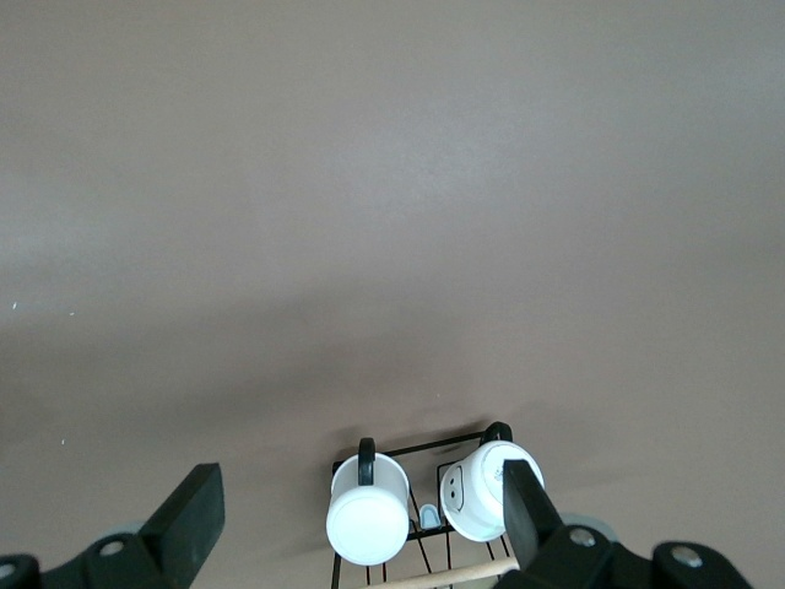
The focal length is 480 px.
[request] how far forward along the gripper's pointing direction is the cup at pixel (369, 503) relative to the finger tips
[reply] 301 millimeters.
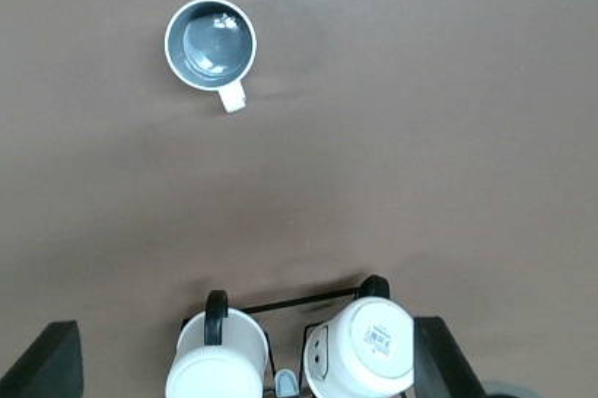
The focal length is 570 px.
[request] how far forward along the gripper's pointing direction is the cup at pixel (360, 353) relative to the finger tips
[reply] 303 millimeters.
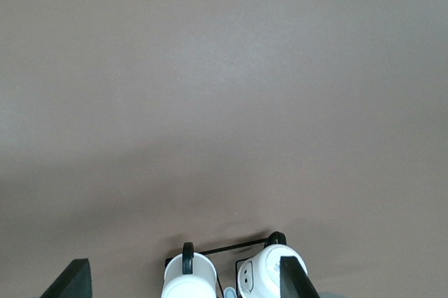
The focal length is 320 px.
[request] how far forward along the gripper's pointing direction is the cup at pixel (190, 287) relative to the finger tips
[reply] 302 millimeters.
